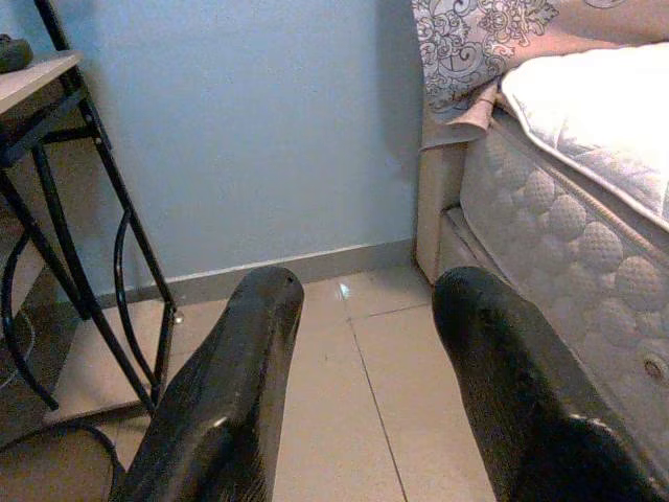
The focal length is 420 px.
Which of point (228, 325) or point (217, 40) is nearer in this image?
point (228, 325)

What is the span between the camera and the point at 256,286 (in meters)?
0.087

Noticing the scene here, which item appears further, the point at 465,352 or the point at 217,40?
the point at 217,40

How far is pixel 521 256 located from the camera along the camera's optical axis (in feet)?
2.146

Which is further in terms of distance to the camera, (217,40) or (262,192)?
(262,192)

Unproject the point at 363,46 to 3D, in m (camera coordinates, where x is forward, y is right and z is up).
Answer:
(0.834, 0.056, 0.396)

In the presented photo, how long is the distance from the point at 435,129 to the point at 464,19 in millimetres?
184

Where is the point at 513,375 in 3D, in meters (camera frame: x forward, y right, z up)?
(0.066, 0.028, -0.020)

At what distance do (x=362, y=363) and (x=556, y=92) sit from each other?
63.0 cm

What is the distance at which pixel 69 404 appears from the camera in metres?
0.852

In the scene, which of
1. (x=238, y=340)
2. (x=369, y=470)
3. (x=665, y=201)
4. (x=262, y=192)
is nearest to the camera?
(x=238, y=340)

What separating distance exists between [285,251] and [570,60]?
72.2cm

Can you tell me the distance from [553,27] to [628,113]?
0.280 metres

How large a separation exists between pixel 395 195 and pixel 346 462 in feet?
1.958

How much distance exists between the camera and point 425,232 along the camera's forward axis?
1.019 meters

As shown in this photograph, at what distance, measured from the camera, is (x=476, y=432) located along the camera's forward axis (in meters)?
0.085

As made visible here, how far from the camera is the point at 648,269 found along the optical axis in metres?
0.428

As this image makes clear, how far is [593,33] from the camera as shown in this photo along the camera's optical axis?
0.714 metres

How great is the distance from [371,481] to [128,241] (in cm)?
74.0

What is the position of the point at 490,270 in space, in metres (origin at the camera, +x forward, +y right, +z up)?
(0.764, 0.282, -0.043)

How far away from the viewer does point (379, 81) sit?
2.868 ft

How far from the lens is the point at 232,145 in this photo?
906 mm

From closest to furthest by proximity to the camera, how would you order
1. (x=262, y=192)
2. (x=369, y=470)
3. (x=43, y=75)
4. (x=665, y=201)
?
(x=665, y=201) < (x=43, y=75) < (x=369, y=470) < (x=262, y=192)
